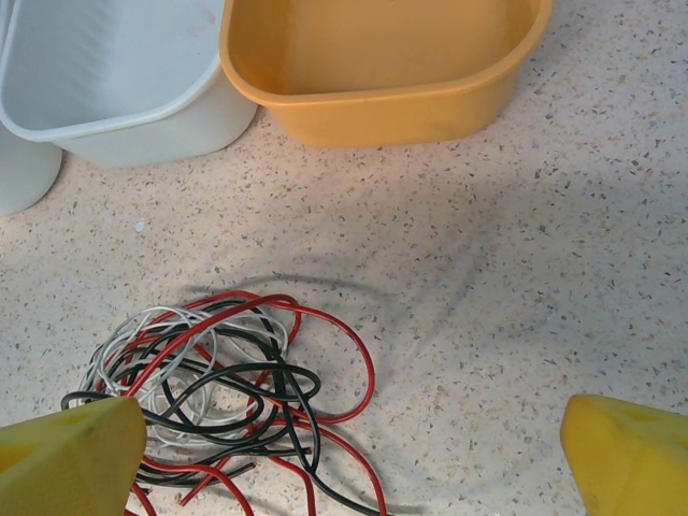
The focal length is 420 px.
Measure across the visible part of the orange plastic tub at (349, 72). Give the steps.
Actual span ≈ 13.9 cm
Opposite edges: (226, 73), (517, 73)
Apparent span = 517 − 226 = 291 px
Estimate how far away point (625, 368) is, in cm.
19.4
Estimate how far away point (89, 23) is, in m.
0.328
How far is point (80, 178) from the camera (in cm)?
31.3
